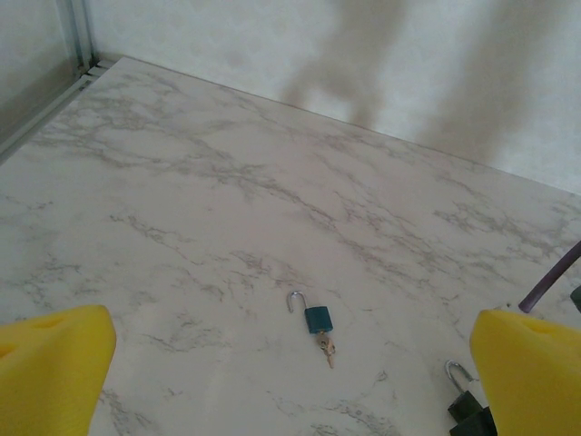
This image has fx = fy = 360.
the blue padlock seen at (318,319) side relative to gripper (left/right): right
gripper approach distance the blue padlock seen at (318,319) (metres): 0.20
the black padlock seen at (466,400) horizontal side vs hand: right
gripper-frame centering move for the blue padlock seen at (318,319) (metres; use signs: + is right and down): (0.02, 0.20)
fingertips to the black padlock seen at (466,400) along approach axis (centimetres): 14
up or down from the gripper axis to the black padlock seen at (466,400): down
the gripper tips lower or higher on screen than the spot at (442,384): higher
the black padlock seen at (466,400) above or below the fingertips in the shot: below
